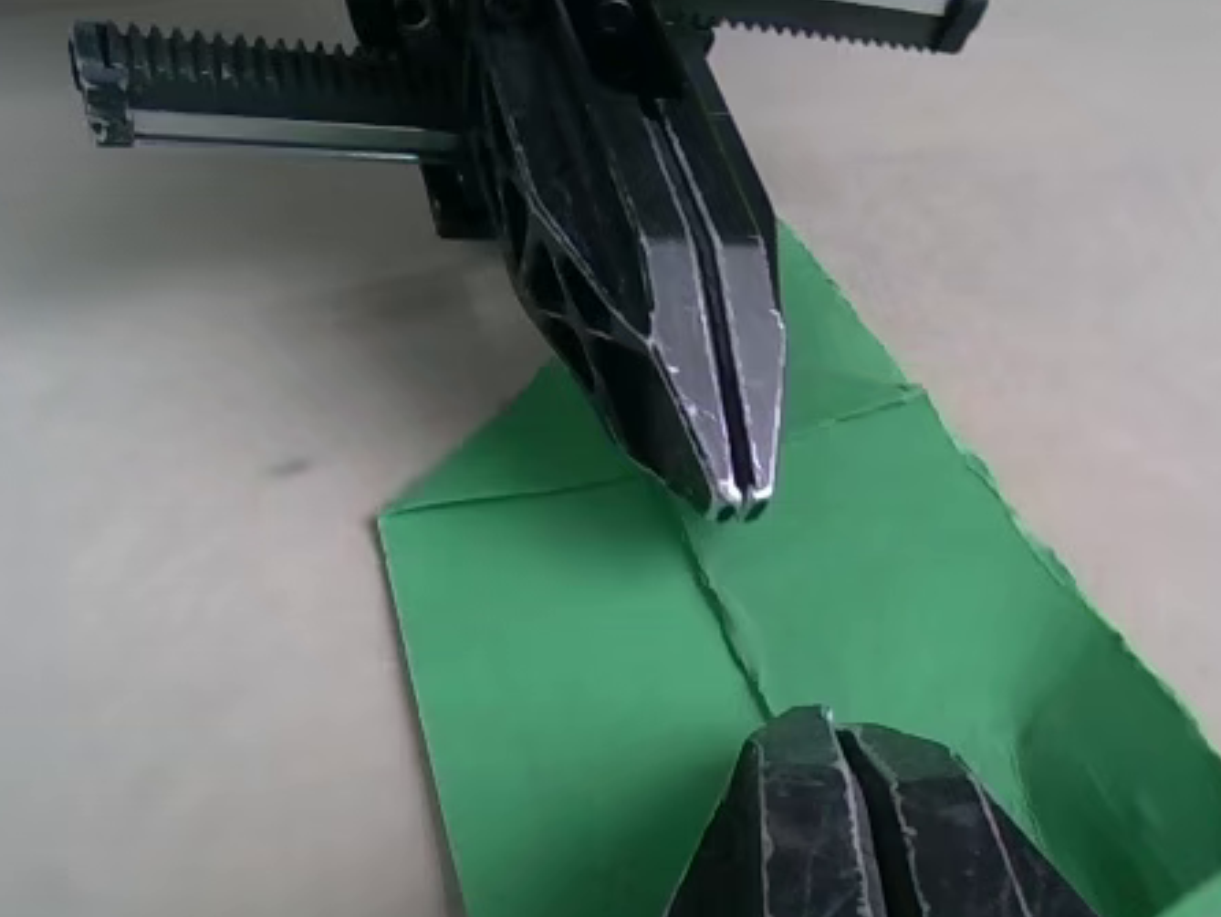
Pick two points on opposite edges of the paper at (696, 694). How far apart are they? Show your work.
Real size ≈ 7.8 cm
Endpoints: (438, 792), (1052, 560)
Apparent size = sqrt((1052 - 438)^2 + (792 - 560)^2) = 656 px
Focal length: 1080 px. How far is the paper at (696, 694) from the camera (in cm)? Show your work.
Depth = focal length * real size / apparent size = 1080 * 7.8 / 656 = 12.8 cm
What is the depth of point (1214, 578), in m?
0.141
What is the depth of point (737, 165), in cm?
13.0
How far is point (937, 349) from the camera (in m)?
0.173
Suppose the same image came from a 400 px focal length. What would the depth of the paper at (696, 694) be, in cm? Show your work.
Depth = focal length * real size / apparent size = 400 * 7.8 / 656 = 4.8 cm
